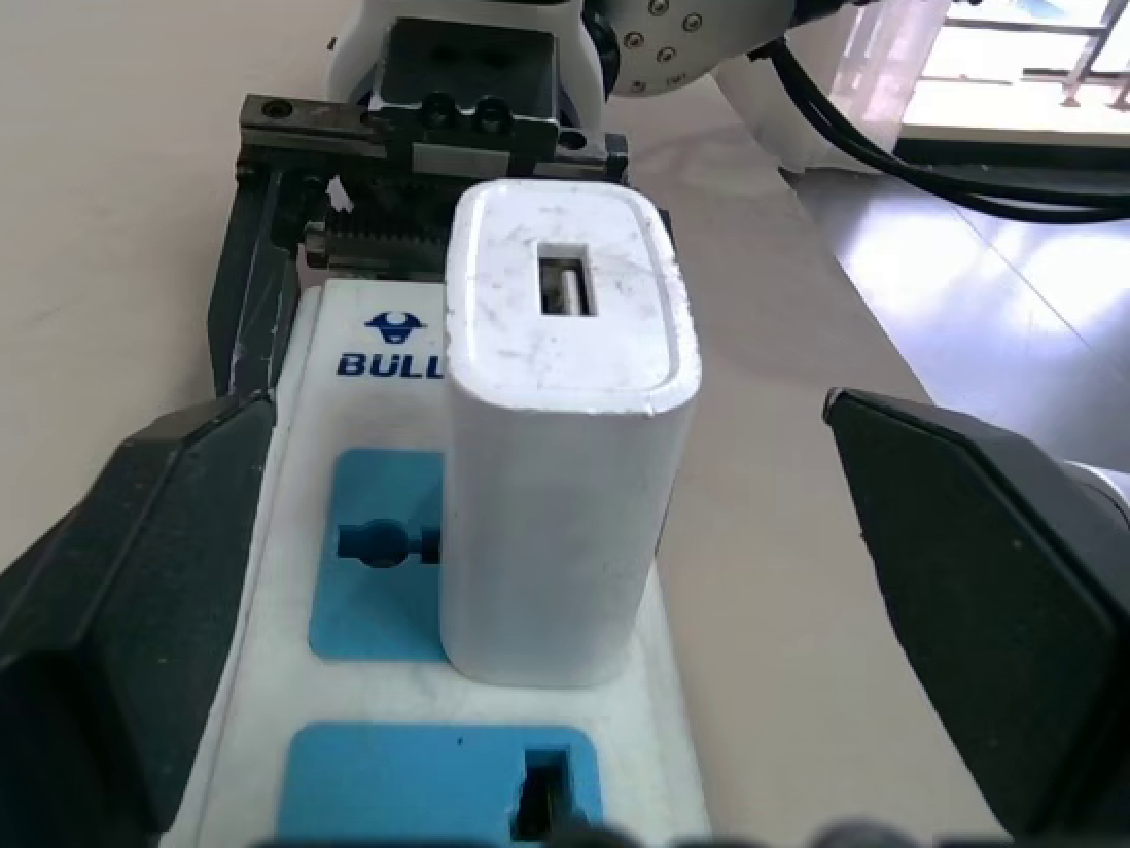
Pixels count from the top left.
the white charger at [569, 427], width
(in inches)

1.0 inches

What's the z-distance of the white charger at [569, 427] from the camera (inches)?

3.3 inches

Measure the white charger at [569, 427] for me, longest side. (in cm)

6.7 centimeters

